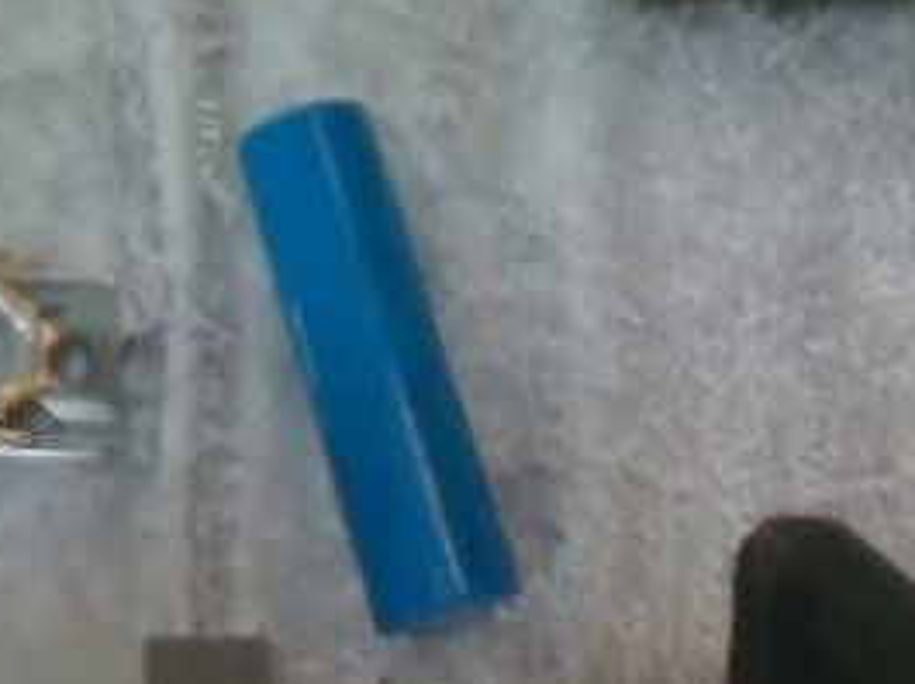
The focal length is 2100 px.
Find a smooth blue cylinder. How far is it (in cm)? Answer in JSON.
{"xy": [433, 551], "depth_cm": 24.6}
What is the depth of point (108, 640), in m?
0.267
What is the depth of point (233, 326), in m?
0.274
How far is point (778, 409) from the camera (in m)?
0.254
